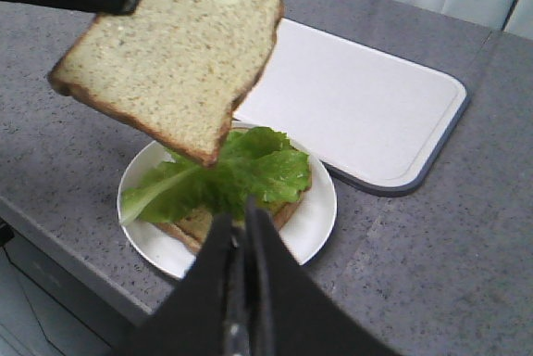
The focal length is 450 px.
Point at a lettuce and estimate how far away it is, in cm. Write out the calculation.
Position in the image: (258, 165)
Edges: (121, 213), (303, 153)
Size in the image = √((303 - 121)² + (213 - 153)²) = 192 px
True size ≈ 15.8 cm
Depth = focal length · true size / size in the image = 450 · 15.8 / 192 = 37.0 cm
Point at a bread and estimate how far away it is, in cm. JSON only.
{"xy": [169, 69], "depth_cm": 28.2}
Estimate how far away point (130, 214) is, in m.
0.337
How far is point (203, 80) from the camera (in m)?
0.282
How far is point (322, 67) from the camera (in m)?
0.574
